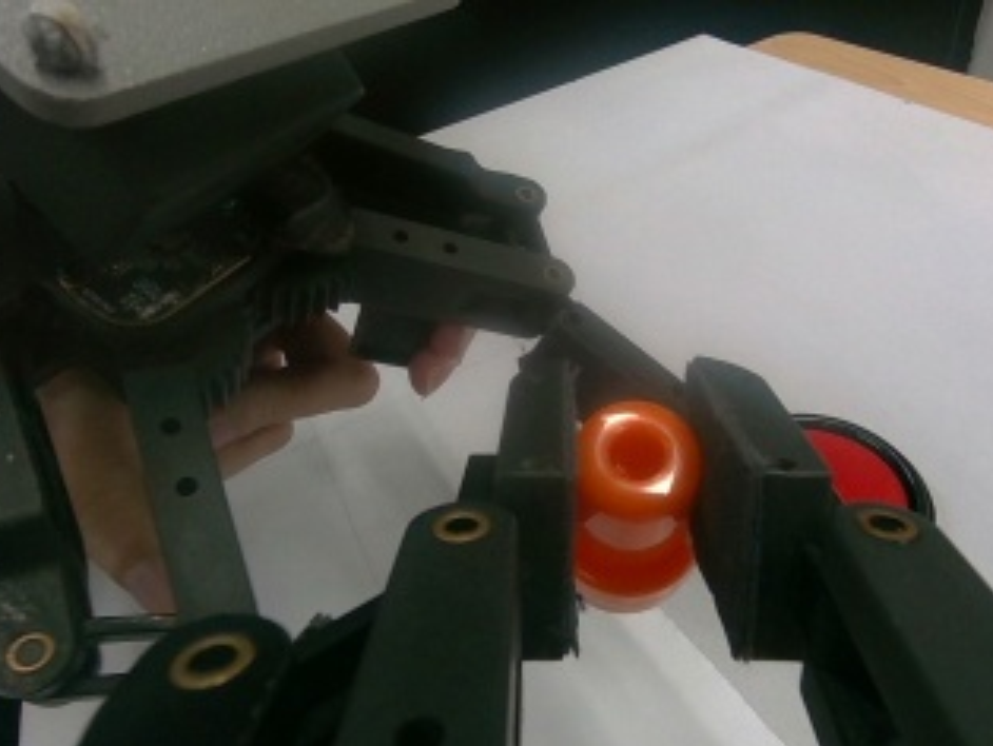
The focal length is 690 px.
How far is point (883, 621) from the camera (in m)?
0.07
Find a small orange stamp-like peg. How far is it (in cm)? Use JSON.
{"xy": [640, 453], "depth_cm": 10.9}
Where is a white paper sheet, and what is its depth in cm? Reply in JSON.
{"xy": [969, 289], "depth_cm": 28.5}
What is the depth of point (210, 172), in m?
0.07
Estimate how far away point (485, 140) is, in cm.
45.6
